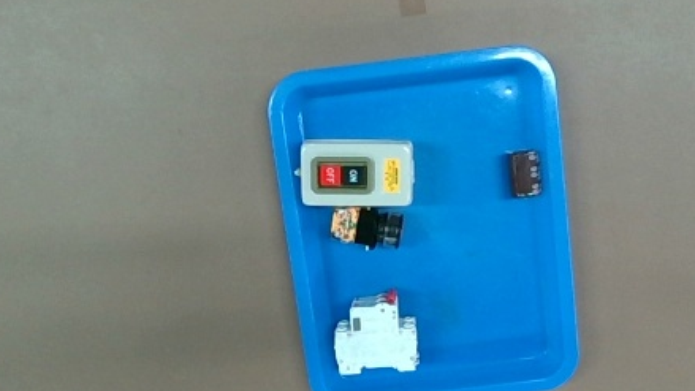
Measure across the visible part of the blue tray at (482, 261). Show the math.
Actual size ≈ 26.2 cm
Edge pixels: (289, 247), (566, 213)
Apparent size = √((566 - 289)² + (247 - 213)²) = 279 px
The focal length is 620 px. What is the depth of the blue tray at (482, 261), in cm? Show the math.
Depth = focal length × actual size / apparent size = 620 × 26.2 / 279 = 58.2 cm
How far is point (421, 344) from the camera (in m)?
0.625
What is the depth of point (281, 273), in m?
0.612
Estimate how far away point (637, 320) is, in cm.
62.3
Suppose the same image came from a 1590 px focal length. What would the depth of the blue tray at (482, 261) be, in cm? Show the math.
Depth = focal length × actual size / apparent size = 1590 × 26.2 / 279 = 149.3 cm
